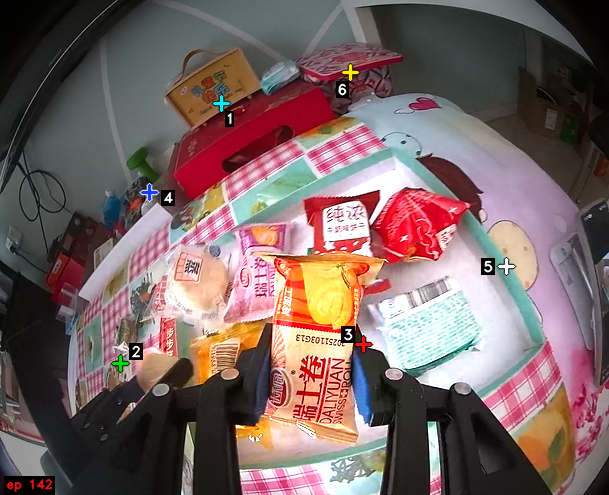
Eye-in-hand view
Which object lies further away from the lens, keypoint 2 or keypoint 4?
Keypoint 4, it's more distant.
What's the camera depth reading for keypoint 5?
5 inches from the camera.
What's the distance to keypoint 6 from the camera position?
12 inches from the camera.
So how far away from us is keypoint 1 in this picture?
Somewhere near 16 inches.
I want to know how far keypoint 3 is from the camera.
It's roughly 4 inches from the lens.
